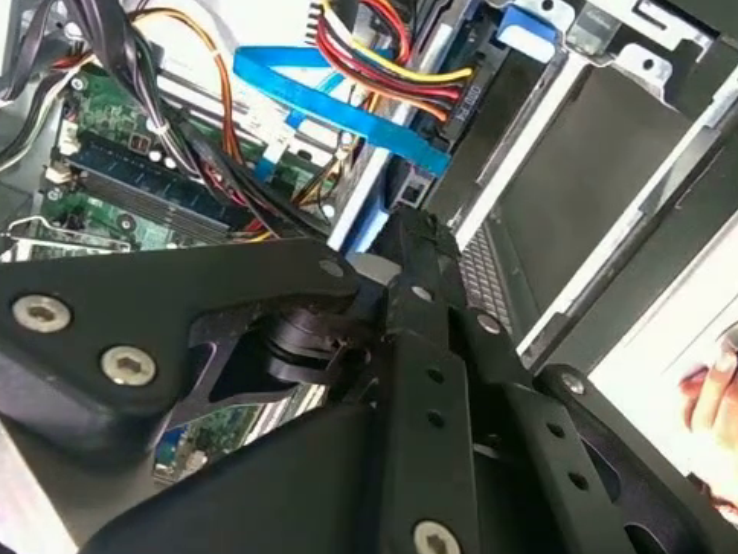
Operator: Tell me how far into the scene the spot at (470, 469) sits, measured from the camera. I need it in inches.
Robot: 3.0 in from the camera.
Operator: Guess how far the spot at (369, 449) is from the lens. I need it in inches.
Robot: The camera is 3.1 in from the spot at (369, 449).
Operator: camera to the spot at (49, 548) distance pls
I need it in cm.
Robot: The depth is 6.2 cm.
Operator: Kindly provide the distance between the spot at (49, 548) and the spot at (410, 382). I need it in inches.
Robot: Close to 1.9 in.
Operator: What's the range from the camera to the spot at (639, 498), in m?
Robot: That's 0.100 m.
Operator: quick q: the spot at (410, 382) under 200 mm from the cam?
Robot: yep
